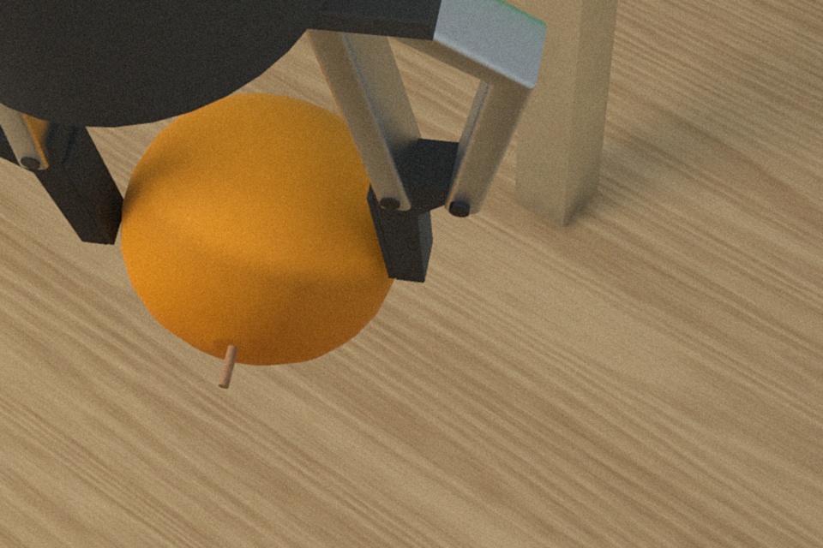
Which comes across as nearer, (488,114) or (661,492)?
(488,114)

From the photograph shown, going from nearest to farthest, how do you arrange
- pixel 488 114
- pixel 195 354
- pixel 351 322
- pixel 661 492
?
1. pixel 488 114
2. pixel 351 322
3. pixel 661 492
4. pixel 195 354

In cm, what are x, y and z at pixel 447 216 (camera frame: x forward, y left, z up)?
(176.8, -3.6, 5.8)

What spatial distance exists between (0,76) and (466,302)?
1.40 metres

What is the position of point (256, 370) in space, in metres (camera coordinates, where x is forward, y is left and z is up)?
(1.645, 0.144, -0.090)

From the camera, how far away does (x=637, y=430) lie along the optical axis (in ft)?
5.24

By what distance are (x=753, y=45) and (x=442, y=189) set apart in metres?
1.61

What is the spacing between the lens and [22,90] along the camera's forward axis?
0.30m

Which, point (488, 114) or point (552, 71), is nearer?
point (488, 114)

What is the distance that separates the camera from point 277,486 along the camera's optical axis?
1.56 m

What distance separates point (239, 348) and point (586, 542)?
3.741ft

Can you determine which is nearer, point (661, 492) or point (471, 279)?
point (661, 492)

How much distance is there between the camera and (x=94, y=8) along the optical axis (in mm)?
275

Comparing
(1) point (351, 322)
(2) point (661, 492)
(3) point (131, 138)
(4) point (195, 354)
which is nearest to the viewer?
(1) point (351, 322)

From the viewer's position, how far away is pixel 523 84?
1.071 ft

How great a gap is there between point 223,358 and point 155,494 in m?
1.15

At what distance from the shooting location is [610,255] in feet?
5.68

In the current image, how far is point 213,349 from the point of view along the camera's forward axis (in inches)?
16.67

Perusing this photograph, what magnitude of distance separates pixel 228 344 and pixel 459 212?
76mm

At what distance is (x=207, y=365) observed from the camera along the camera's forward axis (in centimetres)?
164.9

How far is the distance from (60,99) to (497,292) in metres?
1.41

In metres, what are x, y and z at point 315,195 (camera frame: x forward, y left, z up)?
(0.402, 0.022, 0.018)

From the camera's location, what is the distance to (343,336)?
42.3 centimetres
